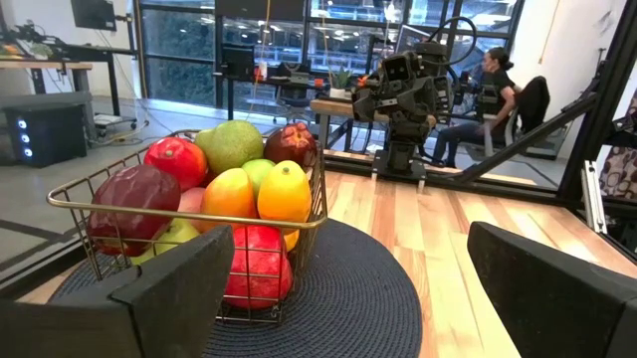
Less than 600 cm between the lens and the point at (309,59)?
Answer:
Yes
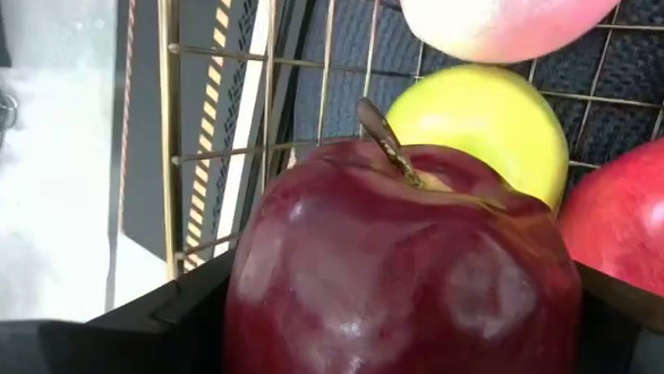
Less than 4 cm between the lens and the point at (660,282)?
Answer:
No
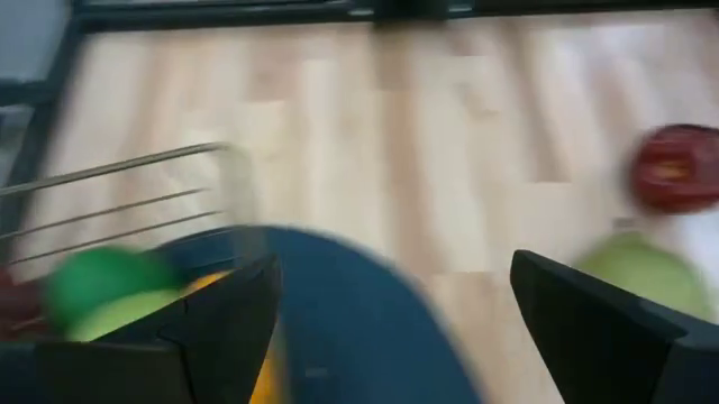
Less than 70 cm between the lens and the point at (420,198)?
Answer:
Yes
